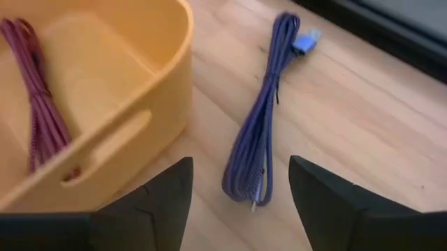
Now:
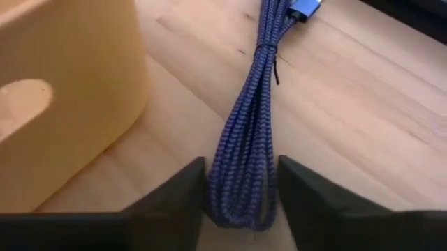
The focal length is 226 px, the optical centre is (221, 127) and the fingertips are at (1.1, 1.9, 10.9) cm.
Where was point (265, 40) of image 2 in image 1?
[270, 72]
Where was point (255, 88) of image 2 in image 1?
[262, 106]
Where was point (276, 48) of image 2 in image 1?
[278, 77]
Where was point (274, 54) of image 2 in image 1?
[276, 81]
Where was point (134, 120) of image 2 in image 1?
[181, 130]
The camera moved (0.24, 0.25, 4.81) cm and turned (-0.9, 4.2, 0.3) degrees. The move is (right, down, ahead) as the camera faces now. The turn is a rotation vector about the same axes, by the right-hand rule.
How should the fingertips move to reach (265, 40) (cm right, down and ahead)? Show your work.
Match in image 1: (270, 72)
Lens distortion: small
Without the rotation = (270, 72) rotated by (0.9, -4.2, -0.3) degrees = (253, 69)
Disparity in y = 69 - 40 = 29 px
Pixels from centre = 69 - 127 = -58 px
Depth = (focal length * move down - pixels from centre * move ahead) / disparity = (226 * 0.25 - (-58) * 4.81) / 29 = (56.5 - (-278.98)) / 29 = 335.48 / 29 = 11.6 cm
Right of the camera = (x - centre x) * depth / focal length = (265 - 221) * 11.6 / 226 = 2.3 cm
Down from the camera = (y - centre y) * depth / focal length = (40 - 127) * 11.6 / 226 = -4.5 cm
From the fingertips = (right, down, depth) - fingertips = (2.3, -4.5, 11.6) - (1.1, 1.9, 10.9) = (1.2, -6.4, 0.7) cm
If I closed now, would that point be between the fingertips? no
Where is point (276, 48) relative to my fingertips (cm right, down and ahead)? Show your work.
Match in image 1: (278, 77)
Lens distortion: small
Without the rotation = (278, 77) rotated by (0.9, -4.2, -0.3) degrees = (261, 74)
Disparity in y = 74 - 48 = 26 px
Pixels from centre = 74 - 127 = -53 px
Depth = (focal length * move down - pixels from centre * move ahead) / disparity = (226 * 0.25 - (-53) * 4.81) / 26 = (56.5 - (-254.93)) / 26 = 311.43 / 26 = 12.0 cm
Right of the camera = (x - centre x) * depth / focal length = (276 - 221) * 12.0 / 226 = 2.9 cm
Down from the camera = (y - centre y) * depth / focal length = (48 - 127) * 12.0 / 226 = -4.2 cm
From the fingertips = (right, down, depth) - fingertips = (2.9, -4.2, 12.0) - (1.1, 1.9, 10.9) = (1.8, -6.1, 1.1) cm
If I closed now, would that point be between the fingertips? no
